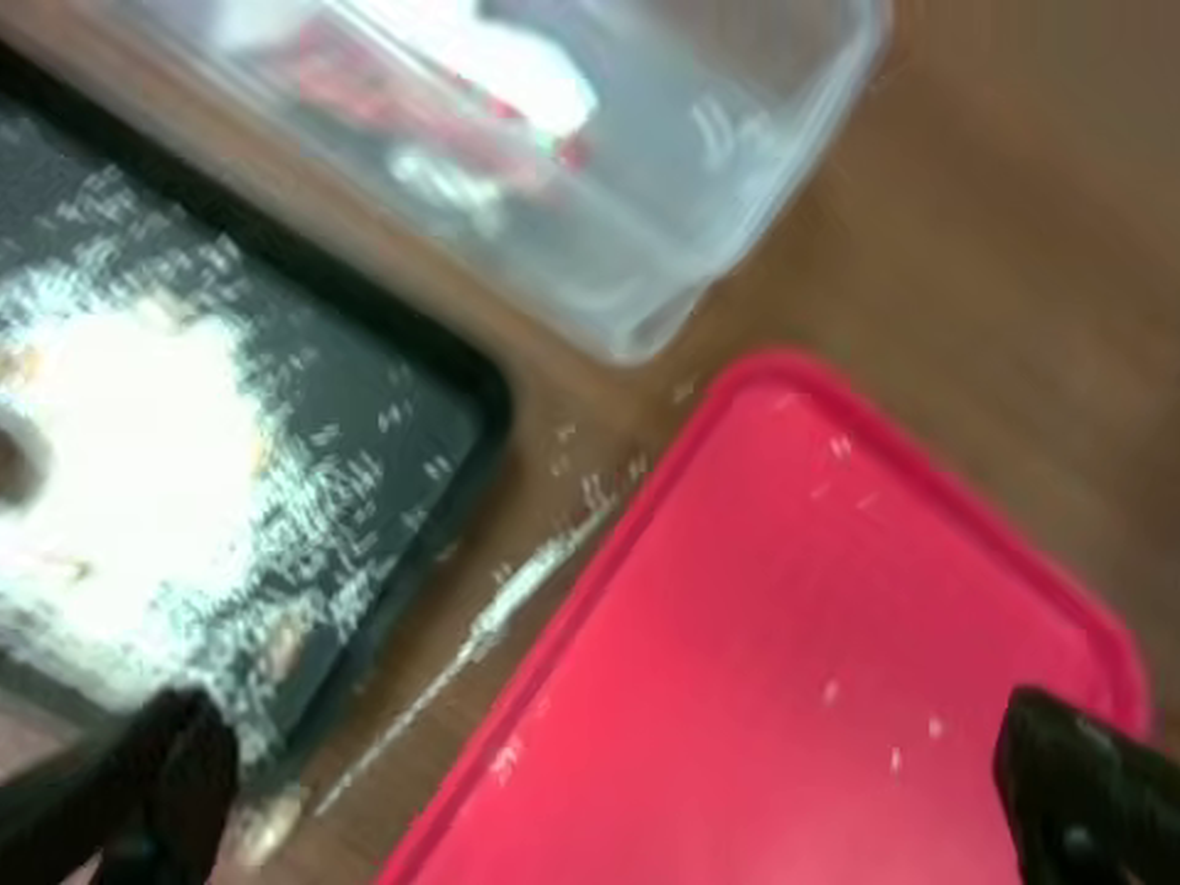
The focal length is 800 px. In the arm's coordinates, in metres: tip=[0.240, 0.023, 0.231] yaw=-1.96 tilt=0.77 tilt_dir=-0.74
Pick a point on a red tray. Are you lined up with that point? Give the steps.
Red tray: pixel (738, 736)
Where the gripper would land if it went straight down: (414, 674)
Error right in the image ≈ 0.141 m
Error up in the image ≈ -0.025 m
Image right, in the arm's axes = (cos(yaw), sin(yaw)) = (cos(-1.96), sin(-1.96)) = (-0.379, -0.925)
Image up, in the arm's axes = (-sin(yaw), cos(yaw)) = (0.925, -0.379)
Move = error right × image right + error up × image up = 0.141 × (-0.379, -0.925) + (-0.025) × (0.925, -0.379) = (-0.077, -0.121) m
New position = tip + move = (0.240, 0.023) + (-0.077, -0.121) = (0.163, -0.098) m
Distance to move = √((-0.077)² + (-0.121)²) = 0.143 m
Lined up (within 0.02 m)? 0.143 ≥ 0.02, so no
